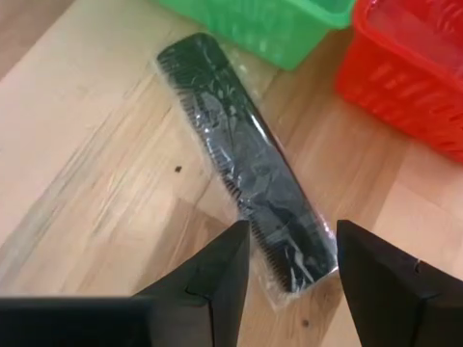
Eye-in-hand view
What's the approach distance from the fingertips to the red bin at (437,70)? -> approximately 1.1 cm
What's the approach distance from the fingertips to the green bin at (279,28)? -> approximately 3.6 cm
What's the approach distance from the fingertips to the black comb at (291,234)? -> approximately 2.4 cm
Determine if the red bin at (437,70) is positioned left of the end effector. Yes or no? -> no
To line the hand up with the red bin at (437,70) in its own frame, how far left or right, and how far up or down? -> right by 4.5 cm, then up by 5.3 cm
